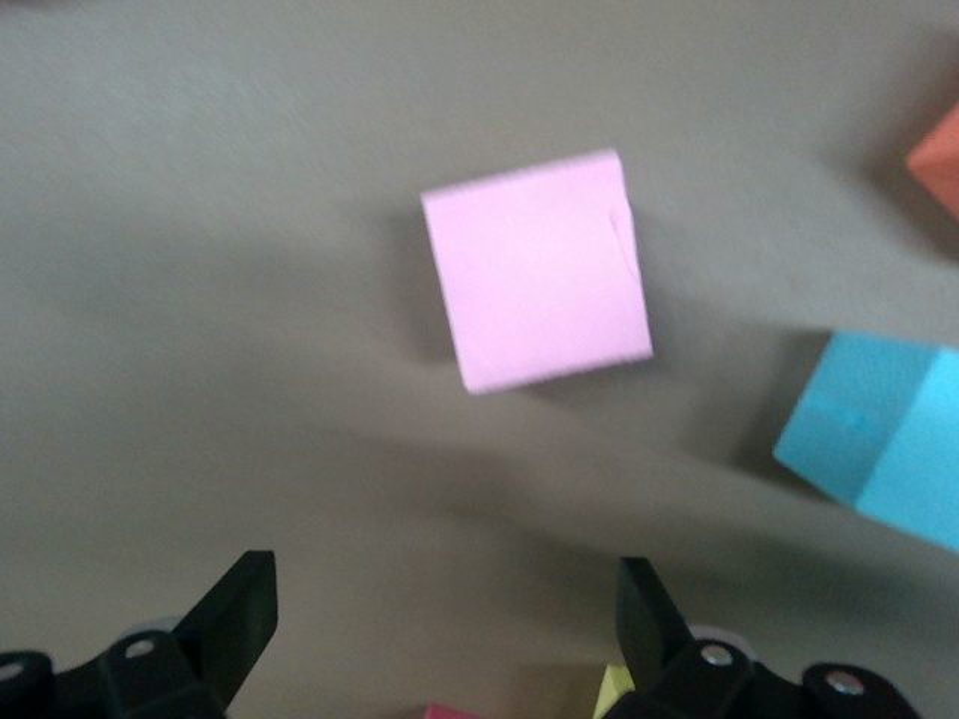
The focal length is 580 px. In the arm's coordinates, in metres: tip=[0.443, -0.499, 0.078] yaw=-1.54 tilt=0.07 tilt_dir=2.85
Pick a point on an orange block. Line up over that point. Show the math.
Orange block: pixel (934, 161)
Where the gripper would land: (464, 479)
Gap right in the picture: about 0.175 m
Gap up in the picture: about 0.126 m
Picture right, in the arm's axes = (cos(yaw), sin(yaw)) = (cos(-1.54), sin(-1.54)) = (0.031, -1.000)
Picture up, in the arm's axes = (-sin(yaw), cos(yaw)) = (1.000, 0.031)
Move = gap right * picture right + gap up * picture up = 0.175 * (0.031, -1.000) + 0.126 * (1.000, 0.031) = (0.131, -0.171) m
Target = tip + move = (0.443, -0.499) + (0.131, -0.171) = (0.574, -0.670) m
Distance to move = sqrt(0.131^2 + (-0.171)^2) = 0.215 m
Lined up to begin with (within 0.02 m)? 0.215 >= 0.02, so no
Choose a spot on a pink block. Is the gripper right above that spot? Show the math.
Pink block: pixel (534, 246)
Where the gripper would land: (464, 479)
Gap right in the picture: about 0.027 m
Gap up in the picture: about 0.095 m
Picture right, in the arm's axes = (cos(yaw), sin(yaw)) = (cos(-1.54), sin(-1.54)) = (0.031, -1.000)
Picture up, in the arm's axes = (-sin(yaw), cos(yaw)) = (1.000, 0.031)
Move = gap right * picture right + gap up * picture up = 0.027 * (0.031, -1.000) + 0.095 * (1.000, 0.031) = (0.096, -0.024) m
Target = tip + move = (0.443, -0.499) + (0.096, -0.024) = (0.539, -0.523) m
Distance to move = sqrt(0.096^2 + (-0.024)^2) = 0.099 m
Lined up (within 0.02 m)? 0.099 >= 0.02, so no
